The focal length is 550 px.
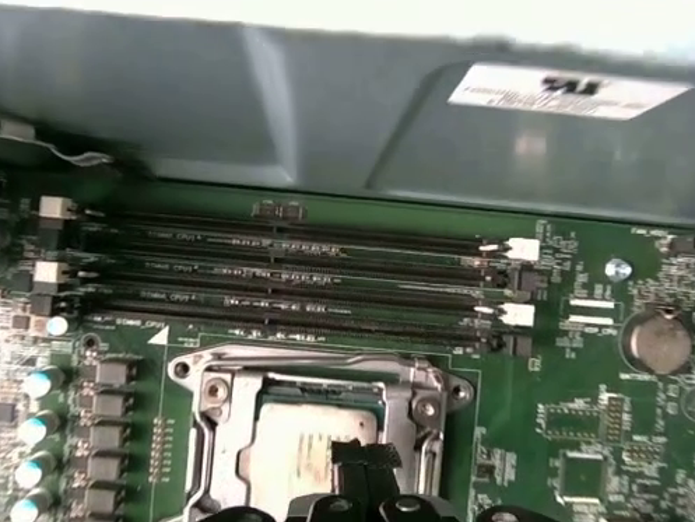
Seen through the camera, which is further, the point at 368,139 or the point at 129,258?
the point at 129,258

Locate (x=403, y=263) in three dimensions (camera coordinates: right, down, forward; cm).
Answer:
(1.9, 0.1, 18.8)

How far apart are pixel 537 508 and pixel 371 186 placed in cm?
12.4

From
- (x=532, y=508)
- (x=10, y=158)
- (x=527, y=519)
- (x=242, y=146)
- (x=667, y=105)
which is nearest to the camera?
(x=667, y=105)

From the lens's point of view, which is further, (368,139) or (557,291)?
(557,291)

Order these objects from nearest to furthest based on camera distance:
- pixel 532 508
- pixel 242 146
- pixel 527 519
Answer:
pixel 527 519
pixel 242 146
pixel 532 508

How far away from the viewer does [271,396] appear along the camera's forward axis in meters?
0.18

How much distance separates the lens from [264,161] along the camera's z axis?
168 mm

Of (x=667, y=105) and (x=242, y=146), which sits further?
(x=242, y=146)

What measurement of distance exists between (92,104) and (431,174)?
0.09 metres

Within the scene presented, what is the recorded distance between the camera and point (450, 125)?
103 millimetres

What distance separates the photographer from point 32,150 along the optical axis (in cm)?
16.5

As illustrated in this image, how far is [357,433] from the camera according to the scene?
0.18 meters

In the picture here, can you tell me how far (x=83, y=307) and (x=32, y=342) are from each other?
2.2 centimetres

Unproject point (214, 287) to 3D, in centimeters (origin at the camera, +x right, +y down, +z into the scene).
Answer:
(-4.5, 0.9, 18.5)

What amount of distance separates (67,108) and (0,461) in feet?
0.42

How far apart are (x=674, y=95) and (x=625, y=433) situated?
0.491 ft

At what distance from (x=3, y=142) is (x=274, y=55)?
11.8 centimetres

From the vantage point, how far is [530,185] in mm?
154

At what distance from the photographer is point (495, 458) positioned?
0.626ft

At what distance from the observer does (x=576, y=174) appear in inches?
5.34

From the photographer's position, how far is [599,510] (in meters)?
0.19

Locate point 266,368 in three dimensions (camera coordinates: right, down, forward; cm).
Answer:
(-2.7, 3.6, 18.5)
